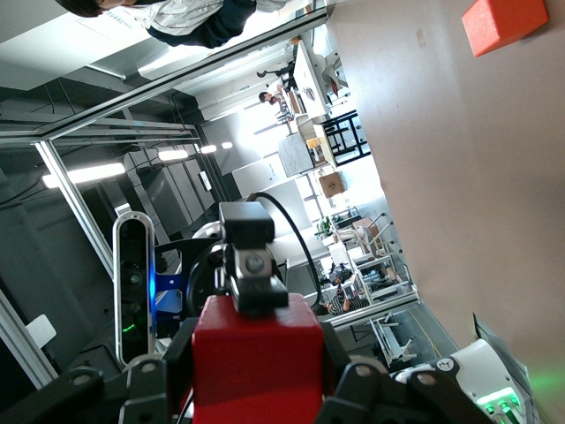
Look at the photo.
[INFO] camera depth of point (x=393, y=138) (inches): 37.9
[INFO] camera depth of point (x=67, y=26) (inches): 95.9
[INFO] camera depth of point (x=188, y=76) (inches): 47.8
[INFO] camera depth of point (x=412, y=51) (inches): 25.4
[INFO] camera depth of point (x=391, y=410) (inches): 4.1
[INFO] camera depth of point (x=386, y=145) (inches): 41.9
